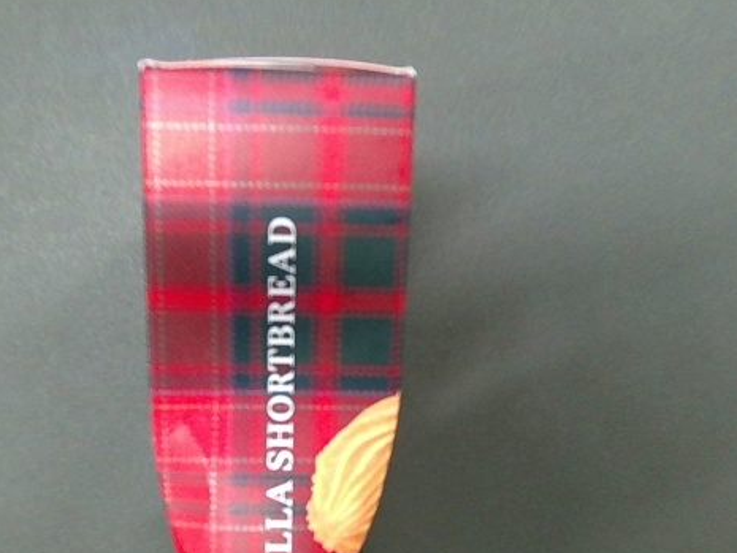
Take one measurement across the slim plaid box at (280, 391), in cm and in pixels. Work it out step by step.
Physical size ~ 3.8 cm
Endpoints: (151, 391), (397, 391)
Size in the image = 397 - 151 = 246 px
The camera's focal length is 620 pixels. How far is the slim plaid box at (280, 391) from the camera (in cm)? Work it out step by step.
Depth = focal length * physical size / size in the image = 620 * 3.8 / 246 = 9.6 cm
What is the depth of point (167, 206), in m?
0.089
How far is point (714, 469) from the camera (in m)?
0.224
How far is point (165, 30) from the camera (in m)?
0.186
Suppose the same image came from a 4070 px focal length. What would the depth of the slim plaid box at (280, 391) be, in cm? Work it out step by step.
Depth = focal length * physical size / size in the image = 4070 * 3.8 / 246 = 62.9 cm
